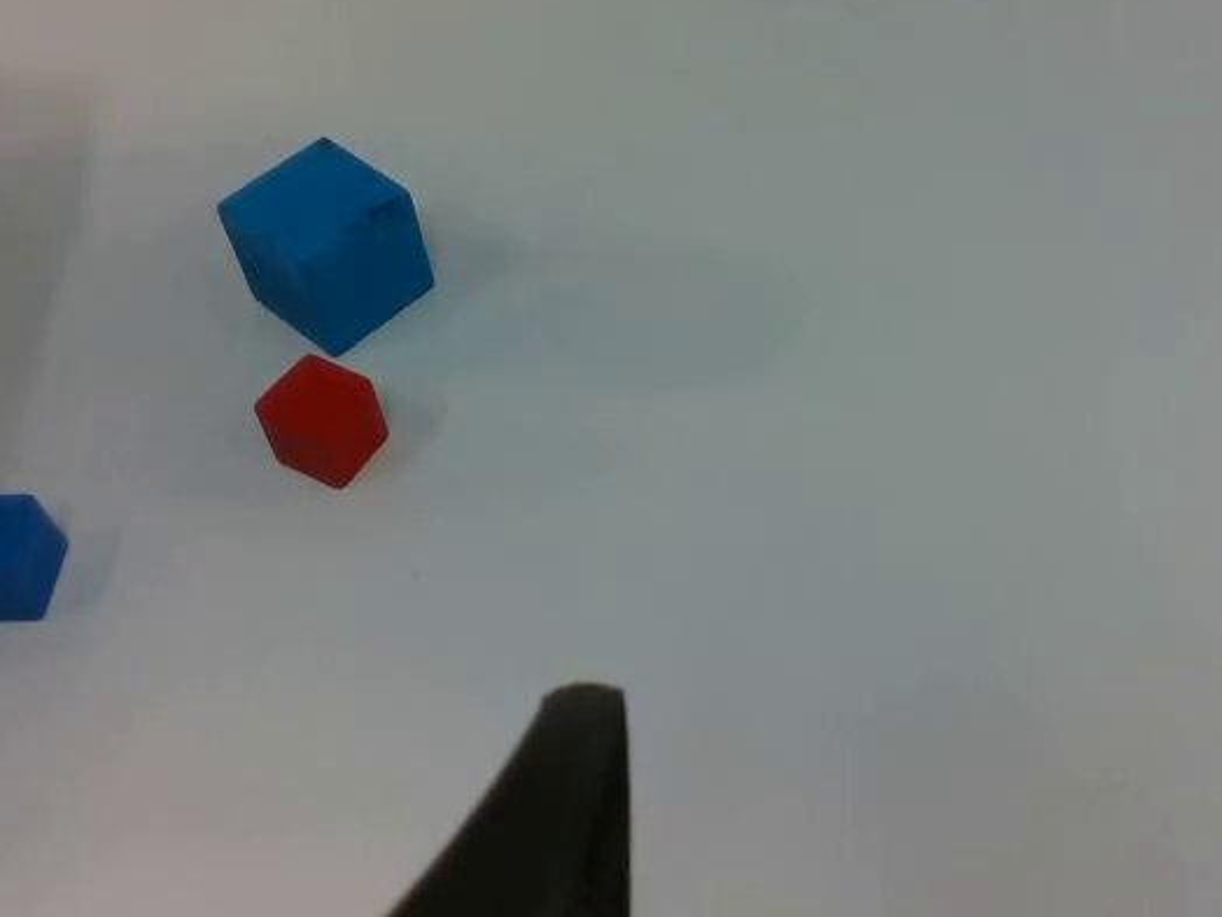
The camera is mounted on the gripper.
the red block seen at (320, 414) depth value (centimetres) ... 47
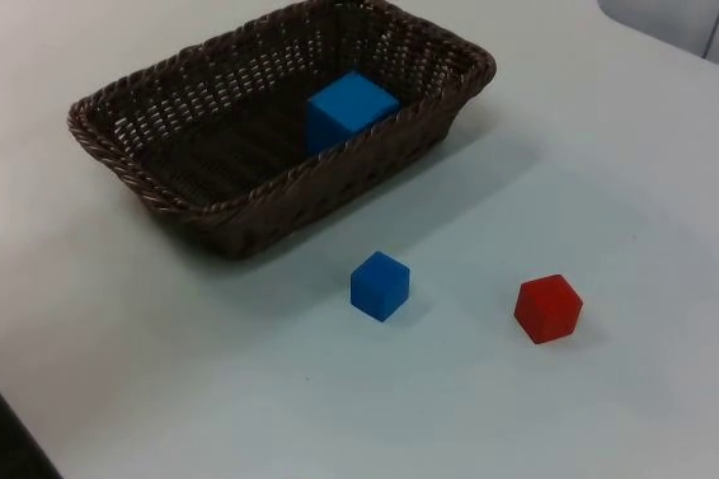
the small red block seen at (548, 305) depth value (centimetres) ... 48
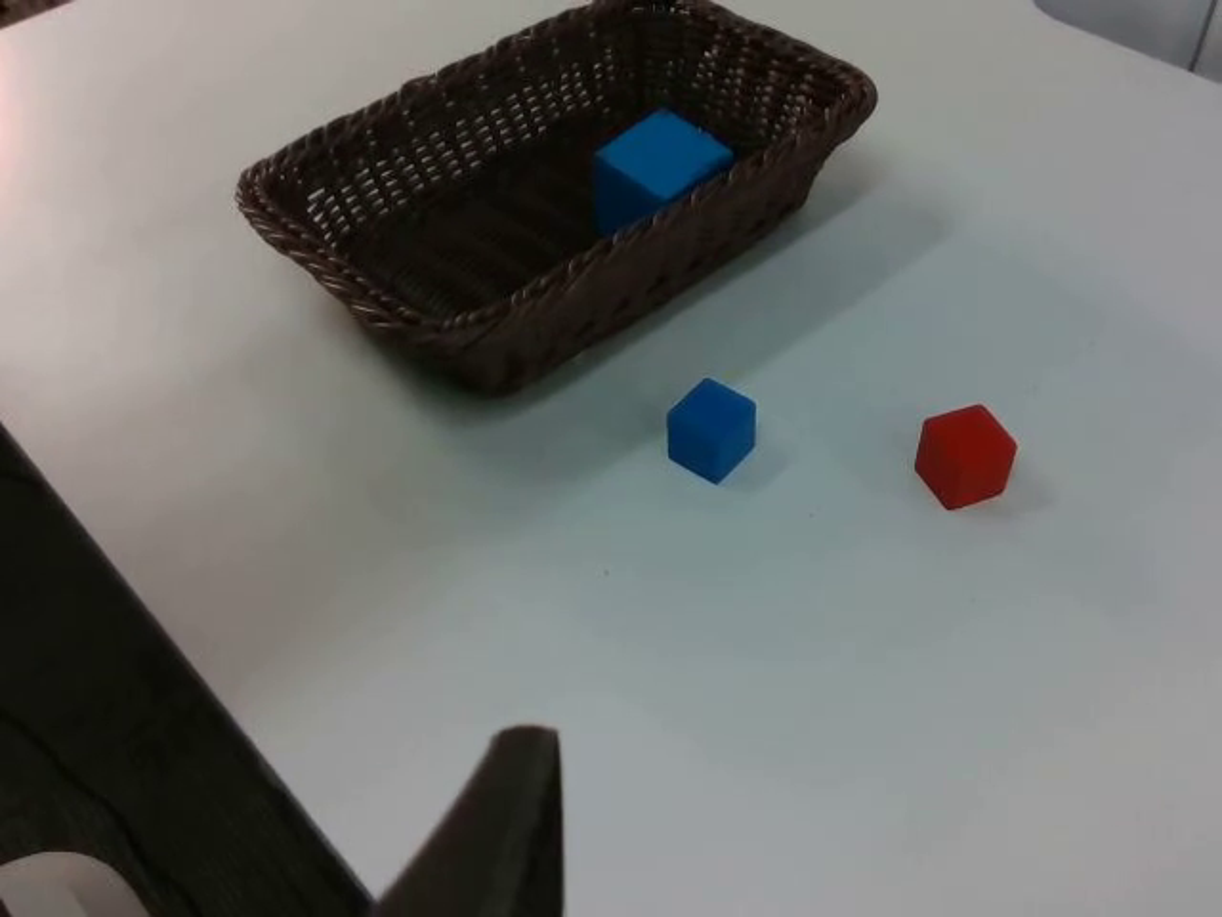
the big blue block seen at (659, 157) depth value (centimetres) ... 57
